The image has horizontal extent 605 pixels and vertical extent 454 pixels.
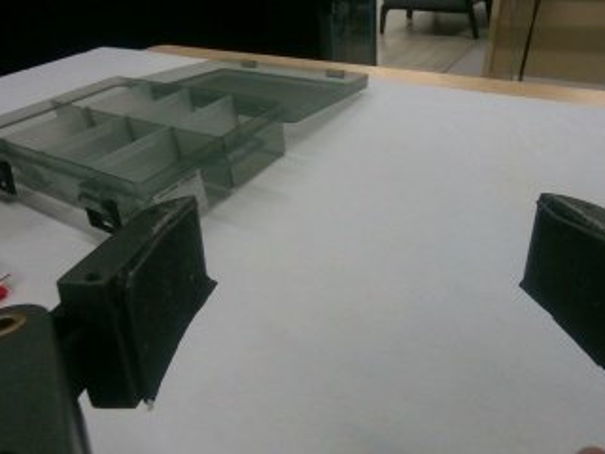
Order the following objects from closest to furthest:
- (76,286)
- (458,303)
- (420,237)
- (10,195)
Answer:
(76,286)
(458,303)
(420,237)
(10,195)

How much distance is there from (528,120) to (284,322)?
0.277 meters

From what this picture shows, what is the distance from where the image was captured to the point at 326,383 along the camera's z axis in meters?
0.166

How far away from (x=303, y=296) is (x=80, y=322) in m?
0.144

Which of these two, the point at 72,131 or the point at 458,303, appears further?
the point at 72,131

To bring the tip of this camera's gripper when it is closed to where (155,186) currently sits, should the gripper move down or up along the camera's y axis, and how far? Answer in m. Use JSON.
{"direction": "up", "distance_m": 0.029}

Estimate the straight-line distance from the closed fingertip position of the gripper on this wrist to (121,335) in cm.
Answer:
6.5

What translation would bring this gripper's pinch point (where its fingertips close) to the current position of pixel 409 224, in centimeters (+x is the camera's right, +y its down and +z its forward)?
(4.6, -0.8, 12.9)

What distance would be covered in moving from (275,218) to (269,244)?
0.084 feet

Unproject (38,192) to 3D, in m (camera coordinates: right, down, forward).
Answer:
(-0.189, -0.025, 0.311)

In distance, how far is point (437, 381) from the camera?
159 mm

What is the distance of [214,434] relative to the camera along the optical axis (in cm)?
15.5

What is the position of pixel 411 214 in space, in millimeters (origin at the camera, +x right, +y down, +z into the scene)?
(67, -8, 248)

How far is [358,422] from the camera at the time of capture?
151 mm

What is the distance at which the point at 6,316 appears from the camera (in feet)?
0.211

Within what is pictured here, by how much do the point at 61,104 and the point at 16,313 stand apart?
1.148 feet

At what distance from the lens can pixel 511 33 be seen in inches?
50.85

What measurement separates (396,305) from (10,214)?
0.271 meters

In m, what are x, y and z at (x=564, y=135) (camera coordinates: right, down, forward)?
(0.204, -0.072, 0.303)

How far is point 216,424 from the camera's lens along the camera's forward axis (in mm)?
158

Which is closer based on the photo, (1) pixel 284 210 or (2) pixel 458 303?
(2) pixel 458 303

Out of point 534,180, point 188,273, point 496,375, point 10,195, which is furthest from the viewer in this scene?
point 10,195

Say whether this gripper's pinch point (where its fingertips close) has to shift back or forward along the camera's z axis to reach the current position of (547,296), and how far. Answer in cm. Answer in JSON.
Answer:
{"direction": "back", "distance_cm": 1.9}

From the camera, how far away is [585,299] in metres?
0.080

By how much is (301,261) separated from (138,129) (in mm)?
169

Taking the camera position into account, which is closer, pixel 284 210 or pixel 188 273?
pixel 188 273

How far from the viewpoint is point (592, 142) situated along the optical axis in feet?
0.949
